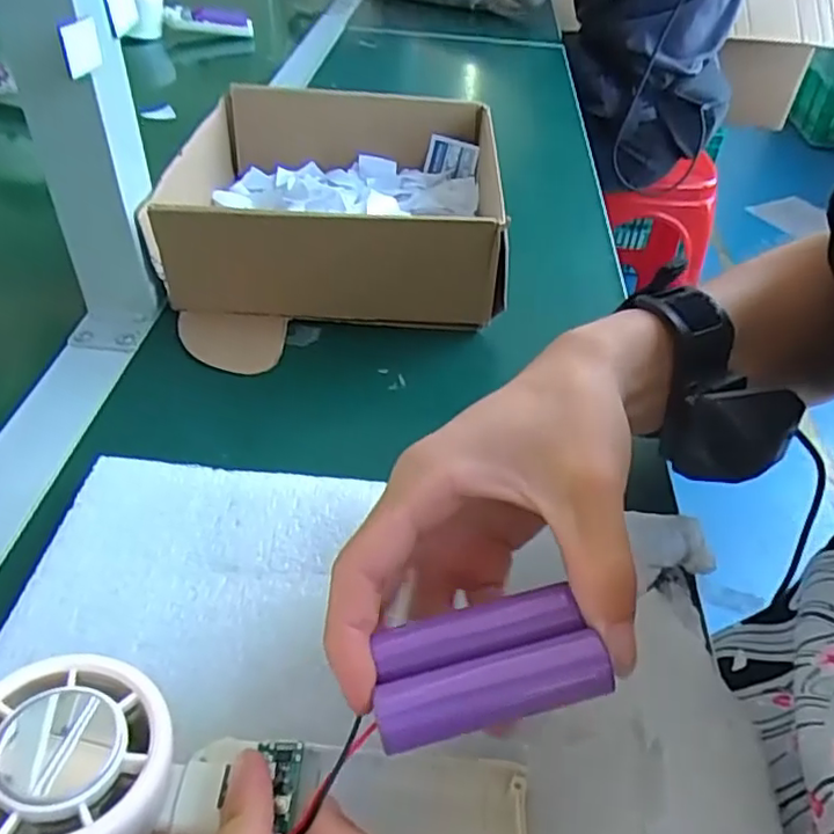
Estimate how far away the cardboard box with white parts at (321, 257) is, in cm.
48.3
